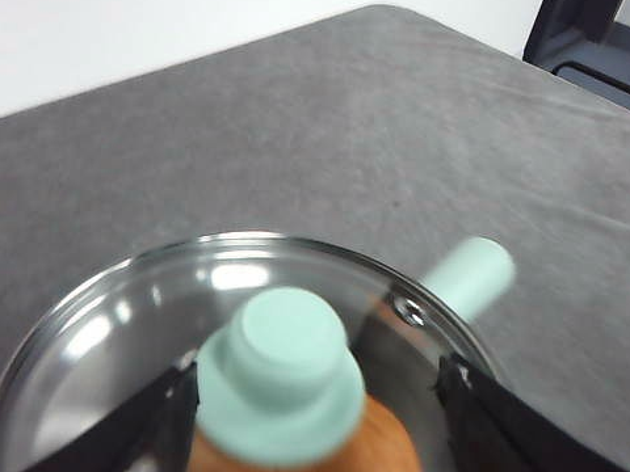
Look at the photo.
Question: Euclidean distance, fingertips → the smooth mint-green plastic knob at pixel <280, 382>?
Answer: 2.9 centimetres

